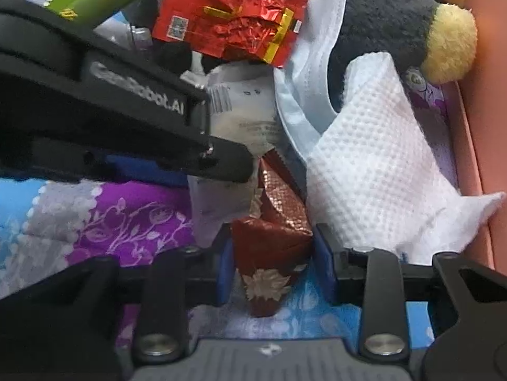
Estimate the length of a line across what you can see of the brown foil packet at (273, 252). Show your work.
Physical size ≈ 5.8 cm
Edge pixels: (263, 156), (279, 305)
Size in pixels = √((279 − 263)² + (305 − 156)²) = 150 px
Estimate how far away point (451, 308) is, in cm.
6.7
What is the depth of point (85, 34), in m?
0.082
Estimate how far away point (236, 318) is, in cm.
15.8
